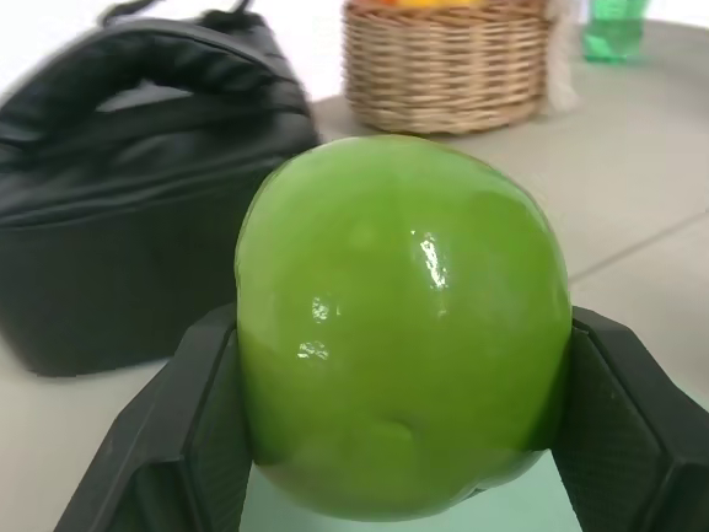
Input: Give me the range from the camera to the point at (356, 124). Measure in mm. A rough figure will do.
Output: 517 millimeters
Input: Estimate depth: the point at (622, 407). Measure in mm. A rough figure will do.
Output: 66 millimeters
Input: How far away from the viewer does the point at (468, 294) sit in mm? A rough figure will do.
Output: 70 millimeters
